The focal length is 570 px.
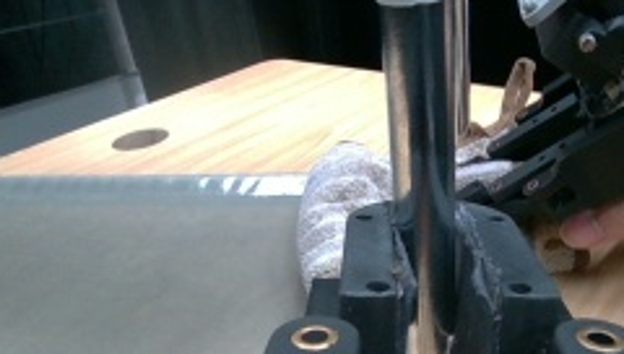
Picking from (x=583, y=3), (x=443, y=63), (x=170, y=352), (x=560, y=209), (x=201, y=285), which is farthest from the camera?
(x=201, y=285)

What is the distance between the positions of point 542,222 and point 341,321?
19.0 cm

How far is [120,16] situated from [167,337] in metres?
1.76

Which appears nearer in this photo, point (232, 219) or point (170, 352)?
point (170, 352)

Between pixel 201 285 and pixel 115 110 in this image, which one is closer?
pixel 201 285

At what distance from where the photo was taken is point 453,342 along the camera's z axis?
0.09m

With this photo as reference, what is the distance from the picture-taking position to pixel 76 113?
5.769 feet

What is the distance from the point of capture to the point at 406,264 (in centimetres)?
9.0

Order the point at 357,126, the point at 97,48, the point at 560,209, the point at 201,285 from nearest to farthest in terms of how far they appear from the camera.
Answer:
the point at 560,209 → the point at 201,285 → the point at 357,126 → the point at 97,48

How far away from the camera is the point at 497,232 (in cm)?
9.3

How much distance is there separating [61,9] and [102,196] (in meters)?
1.54

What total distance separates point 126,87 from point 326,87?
136.1 cm

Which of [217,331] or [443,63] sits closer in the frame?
[443,63]

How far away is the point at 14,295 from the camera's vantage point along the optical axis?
12.90 inches

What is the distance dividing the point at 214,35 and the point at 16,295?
82.09 inches

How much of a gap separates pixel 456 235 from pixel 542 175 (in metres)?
0.15

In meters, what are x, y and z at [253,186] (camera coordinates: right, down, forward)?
(-0.041, 0.007, 0.415)

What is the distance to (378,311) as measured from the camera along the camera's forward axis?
7.7 centimetres

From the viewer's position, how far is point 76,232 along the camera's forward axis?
38.6 cm

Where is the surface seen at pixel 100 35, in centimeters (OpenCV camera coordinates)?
(-63.3, -42.4, 181.1)

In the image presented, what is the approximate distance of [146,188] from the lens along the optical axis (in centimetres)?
43.3

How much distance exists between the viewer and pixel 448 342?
0.09m

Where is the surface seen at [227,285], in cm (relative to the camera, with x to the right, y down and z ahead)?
(-4.5, 5.9, 30.9)
